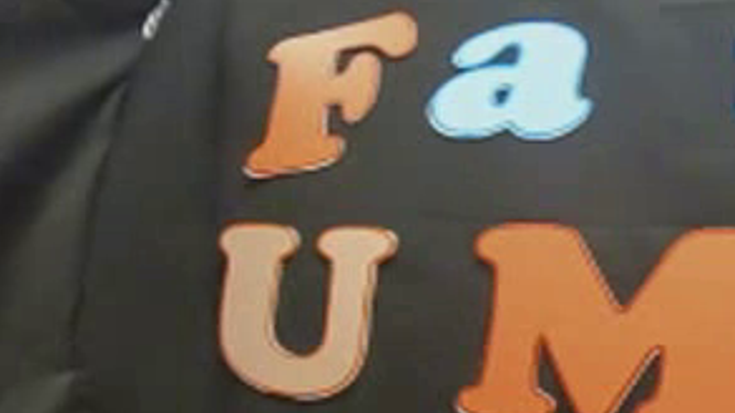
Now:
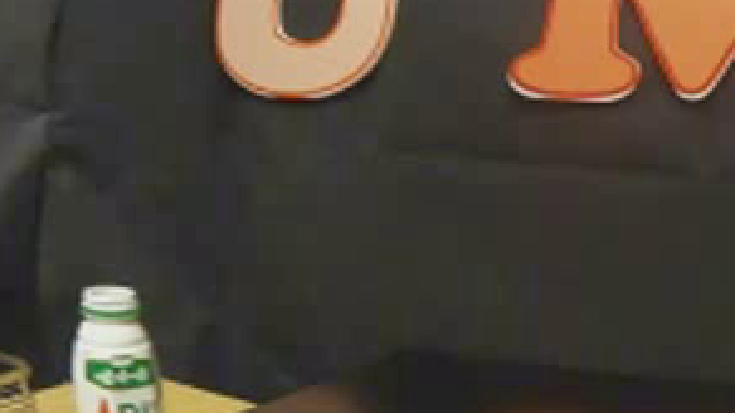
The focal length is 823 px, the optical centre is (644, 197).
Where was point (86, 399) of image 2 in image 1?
out of view
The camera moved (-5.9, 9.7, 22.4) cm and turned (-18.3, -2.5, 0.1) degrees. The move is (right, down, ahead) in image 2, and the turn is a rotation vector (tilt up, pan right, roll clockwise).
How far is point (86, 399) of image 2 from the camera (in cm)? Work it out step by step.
In image 1: out of view, so can't triangulate
Estimated depth: about 46.7 cm
